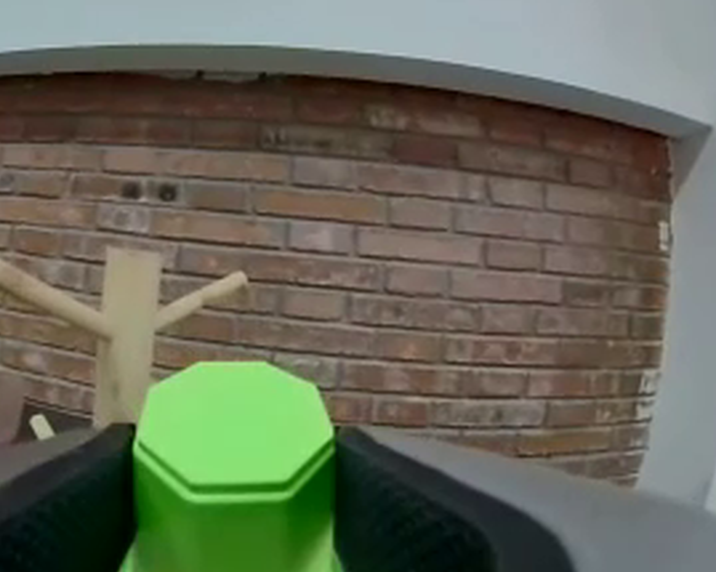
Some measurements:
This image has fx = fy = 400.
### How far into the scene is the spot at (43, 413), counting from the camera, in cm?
58.6 centimeters.

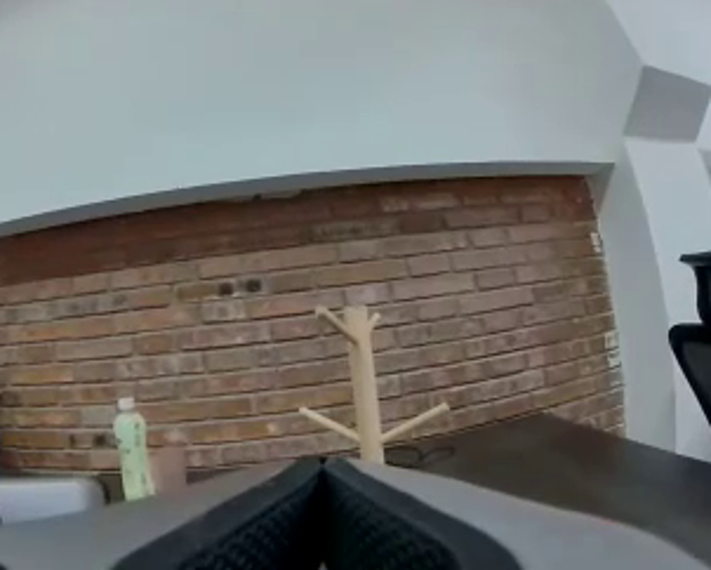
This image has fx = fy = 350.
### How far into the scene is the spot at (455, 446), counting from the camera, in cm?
78.6 centimeters.

